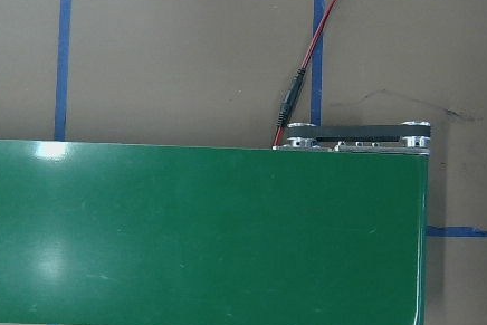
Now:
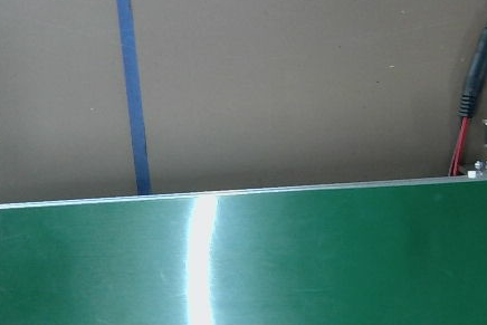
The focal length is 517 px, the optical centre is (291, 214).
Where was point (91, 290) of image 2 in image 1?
[19, 201]
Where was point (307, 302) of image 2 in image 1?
[171, 216]
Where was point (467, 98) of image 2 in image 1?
[282, 116]
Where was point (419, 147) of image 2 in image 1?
[252, 142]
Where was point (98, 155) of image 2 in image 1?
[27, 123]
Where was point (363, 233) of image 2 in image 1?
[209, 175]
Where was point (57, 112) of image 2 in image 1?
out of view
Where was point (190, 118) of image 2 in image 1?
[101, 106]
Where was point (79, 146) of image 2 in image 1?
[13, 115]
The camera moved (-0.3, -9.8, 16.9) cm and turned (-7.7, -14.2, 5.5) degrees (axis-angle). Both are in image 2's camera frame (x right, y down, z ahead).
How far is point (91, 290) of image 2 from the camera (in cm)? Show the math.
Same point in image 1: (19, 201)
Lens distortion: small
Corrected for the turn = (19, 201) rotated by (7.7, 14.2, -5.5) degrees = (162, 153)
Disparity in y = 153 - 290 = -137 px
Pixels from centre = 153 - 214 = -61 px
Depth = (focal length × move down - pixels from centre × move ahead) / disparity = (517 × (-9.8) - (-61) × 16.9) / (-137) = (-5066.6 - (-1030.9)) / (-137) = -4035.7 / (-137) = 29.5 cm
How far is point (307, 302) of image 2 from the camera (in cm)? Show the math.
Same point in image 1: (171, 216)
Lens distortion: small
Corrected for the turn = (171, 216) rotated by (7.7, 14.2, -5.5) degrees = (298, 152)
Disparity in y = 152 - 302 = -150 px
Pixels from centre = 152 - 214 = -62 px
Depth = (focal length × move down - pixels from centre × move ahead) / disparity = (517 × (-9.8) - (-62) × 16.9) / (-150) = (-5066.6 - (-1047.8)) / (-150) = -4018.8 / (-150) = 26.8 cm
